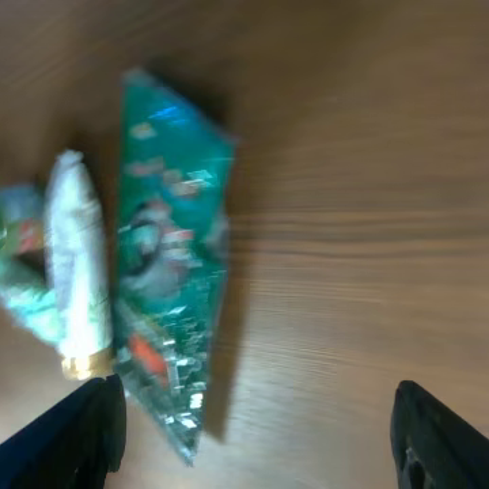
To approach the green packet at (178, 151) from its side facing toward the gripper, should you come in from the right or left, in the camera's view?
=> Right.
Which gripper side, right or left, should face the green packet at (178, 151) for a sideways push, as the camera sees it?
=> Left.
